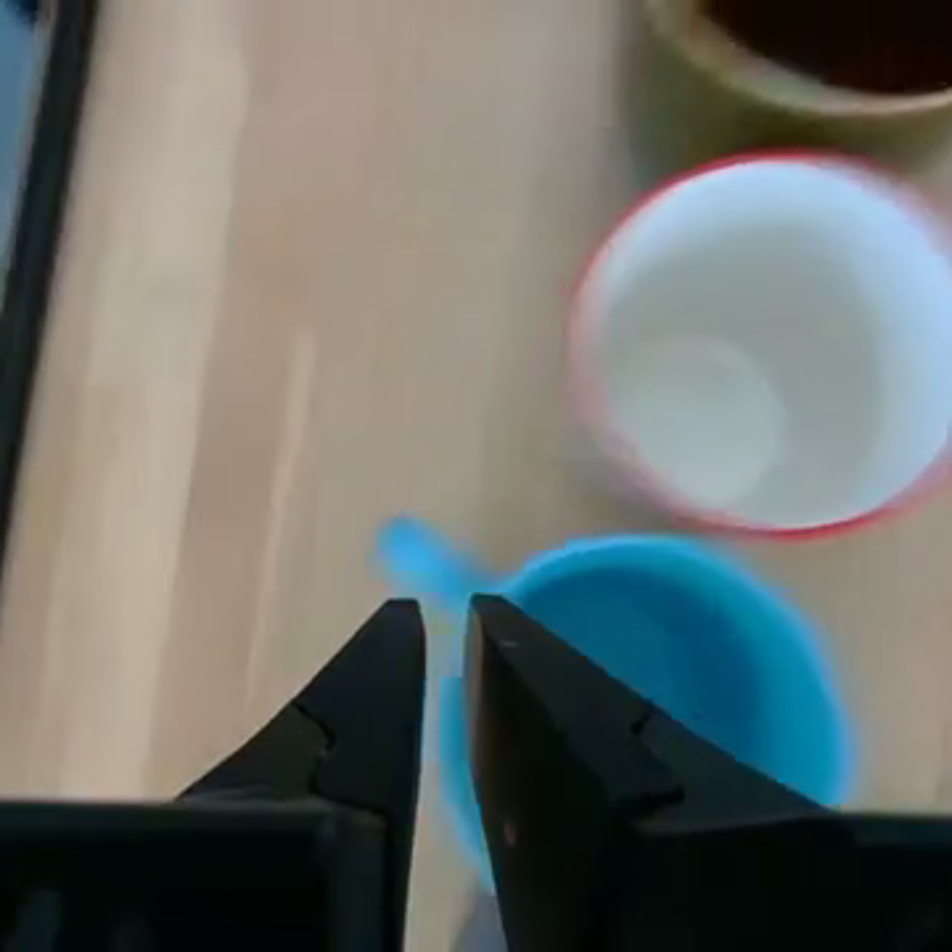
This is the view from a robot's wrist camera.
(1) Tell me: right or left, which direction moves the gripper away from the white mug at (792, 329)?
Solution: Left
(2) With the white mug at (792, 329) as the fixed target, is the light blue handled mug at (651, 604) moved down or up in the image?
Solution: Up
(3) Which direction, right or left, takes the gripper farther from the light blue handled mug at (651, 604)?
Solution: Left
